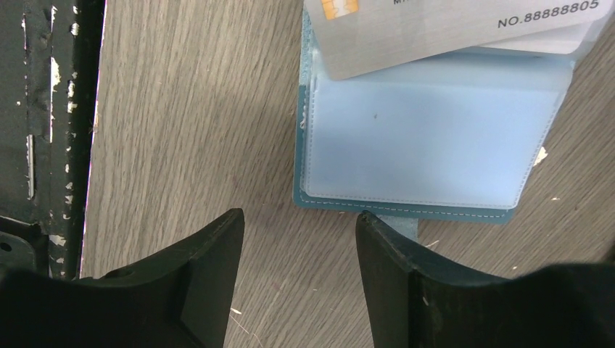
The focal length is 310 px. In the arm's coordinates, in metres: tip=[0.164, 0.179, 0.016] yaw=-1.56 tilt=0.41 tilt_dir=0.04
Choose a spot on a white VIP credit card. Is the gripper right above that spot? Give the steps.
White VIP credit card: at (376, 34)
Spot straight below the gripper: (297, 205)
Gap right in the image ≈ 0.028 m
Gap up in the image ≈ 0.079 m
Image right, in the arm's axes = (cos(yaw), sin(yaw)) = (cos(-1.56), sin(-1.56)) = (0.011, -1.000)
Image up, in the arm's axes = (-sin(yaw), cos(yaw)) = (1.000, 0.011)
Move = gap right × image right + gap up × image up = 0.028 × (0.011, -1.000) + 0.079 × (1.000, 0.011) = (0.079, -0.027) m
Target = tip + move = (0.164, 0.179) + (0.079, -0.027) = (0.243, 0.152) m
Length of the move = √(0.079² + (-0.027)²) = 0.083 m
Lined up (within 0.02 m)? 0.083 ≥ 0.02, so no
